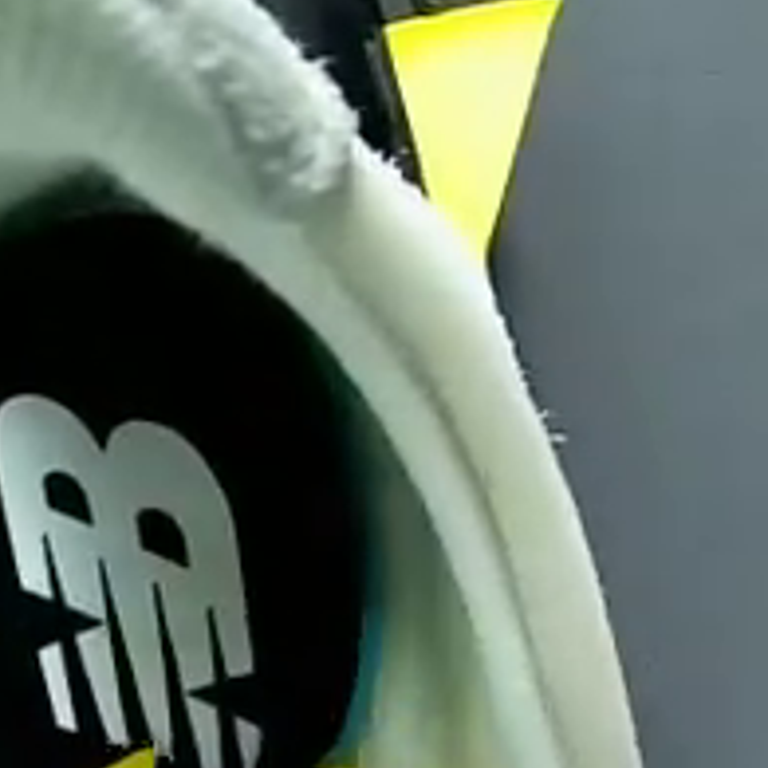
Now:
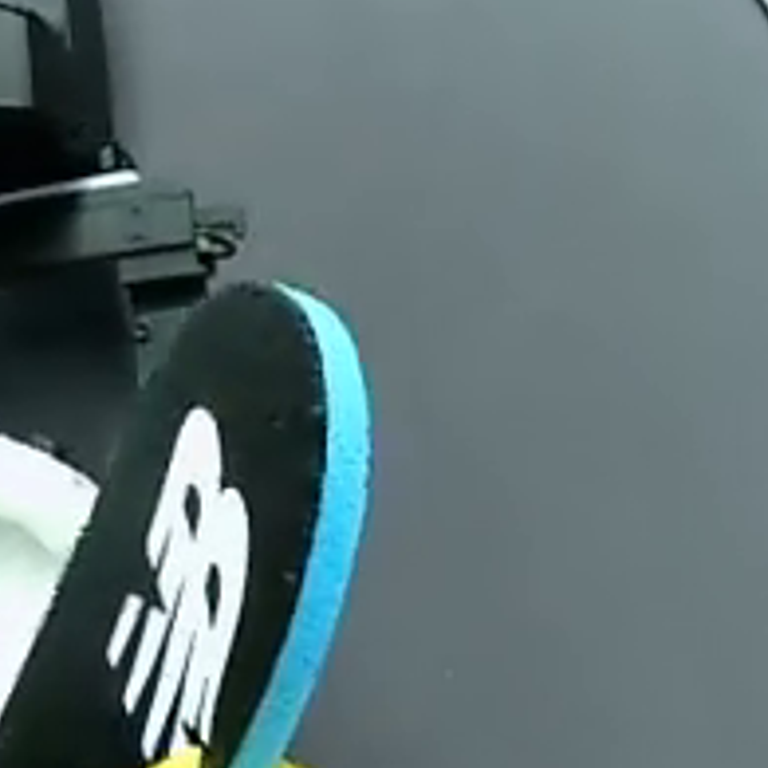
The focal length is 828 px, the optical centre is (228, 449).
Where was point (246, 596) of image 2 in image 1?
moved
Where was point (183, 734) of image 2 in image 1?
moved
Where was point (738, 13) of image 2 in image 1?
out of view
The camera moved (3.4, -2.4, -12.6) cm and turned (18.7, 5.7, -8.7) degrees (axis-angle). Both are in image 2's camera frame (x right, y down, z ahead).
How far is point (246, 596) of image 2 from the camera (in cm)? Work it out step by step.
In image 1: it moved, so can't triangulate
Depth: about 9.9 cm
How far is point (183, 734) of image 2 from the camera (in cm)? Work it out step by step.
In image 1: it moved, so can't triangulate
Depth: about 10.4 cm
